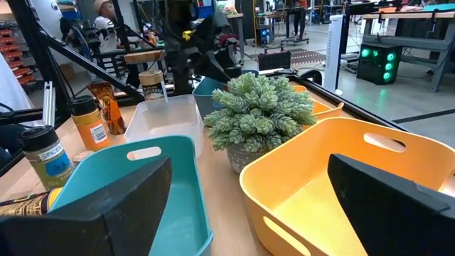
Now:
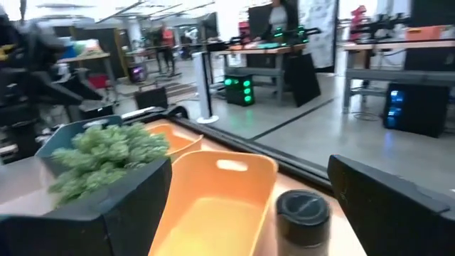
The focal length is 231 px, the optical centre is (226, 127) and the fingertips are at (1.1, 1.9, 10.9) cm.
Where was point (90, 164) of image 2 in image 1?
[242, 107]
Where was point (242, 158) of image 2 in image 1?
[401, 136]
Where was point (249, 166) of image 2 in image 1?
[410, 148]
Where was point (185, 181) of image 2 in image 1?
[321, 146]
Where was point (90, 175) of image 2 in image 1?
[242, 116]
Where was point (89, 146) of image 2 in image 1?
[243, 90]
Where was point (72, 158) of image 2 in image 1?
[228, 98]
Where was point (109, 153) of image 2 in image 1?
[260, 100]
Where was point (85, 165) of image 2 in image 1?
[238, 106]
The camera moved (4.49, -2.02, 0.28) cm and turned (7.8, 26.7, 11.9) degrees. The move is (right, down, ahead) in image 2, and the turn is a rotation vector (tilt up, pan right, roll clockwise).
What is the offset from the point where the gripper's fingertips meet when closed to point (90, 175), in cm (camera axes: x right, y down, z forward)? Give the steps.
In image 1: (242, 116)
Lens distortion: small
Without the rotation = (242, 116) rotated by (-7.8, -26.7, -11.9) degrees = (130, 157)
Parallax in x = 130 - 90 = 40 px
Pixels from centre = 130 - 226 = -96 px
Depth = (focal length * move right - pixels from centre * move ahead) / parallax = (231 * 4.49 - (-96) * 0.28) / 40 = (1037.19 - (-26.88)) / 40 = 1064.07 / 40 = 26.6 cm
Right of the camera = (x - centre x) * depth / focal length = (90 - 226) * 26.6 / 231 = -15.7 cm
Down from the camera = (y - centre y) * depth / focal length = (175 - 127) * 26.6 / 231 = 5.5 cm
From the fingertips = (right, down, depth) - fingertips = (-15.7, 5.5, 26.6) - (1.1, 1.9, 10.9) = (-16.8, 3.6, 15.7) cm
Would closing now pinch that exact spot? no
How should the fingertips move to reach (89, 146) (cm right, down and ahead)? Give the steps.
In image 1: (243, 90)
Lens distortion: small
Without the rotation = (243, 90) rotated by (-7.8, -26.7, -11.9) degrees = (126, 129)
Parallax in x = 126 - 89 = 37 px
Pixels from centre = 126 - 226 = -100 px
Depth = (focal length * move right - pixels from centre * move ahead) / parallax = (231 * 4.49 - (-100) * 0.28) / 37 = (1037.19 - (-28)) / 37 = 1065.19 / 37 = 28.8 cm
Right of the camera = (x - centre x) * depth / focal length = (89 - 226) * 28.8 / 231 = -17.1 cm
Down from the camera = (y - centre y) * depth / focal length = (146 - 127) * 28.8 / 231 = 2.4 cm
From the fingertips = (right, down, depth) - fingertips = (-17.1, 2.4, 28.8) - (1.1, 1.9, 10.9) = (-18.2, 0.5, 17.9) cm
Would closing now pinch that exact spot? no
